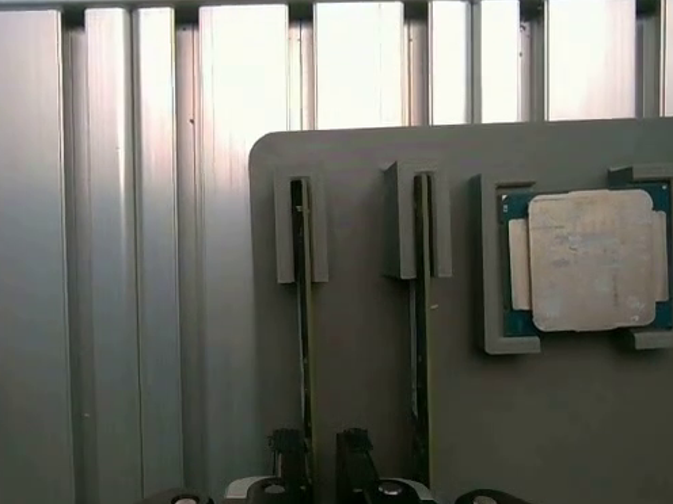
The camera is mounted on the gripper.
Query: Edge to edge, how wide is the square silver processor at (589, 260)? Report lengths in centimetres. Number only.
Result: 4.3
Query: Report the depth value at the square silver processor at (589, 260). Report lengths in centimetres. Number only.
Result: 16.3
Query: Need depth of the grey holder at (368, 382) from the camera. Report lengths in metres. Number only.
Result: 0.180
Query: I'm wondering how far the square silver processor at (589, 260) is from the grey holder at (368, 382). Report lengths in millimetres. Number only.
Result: 79
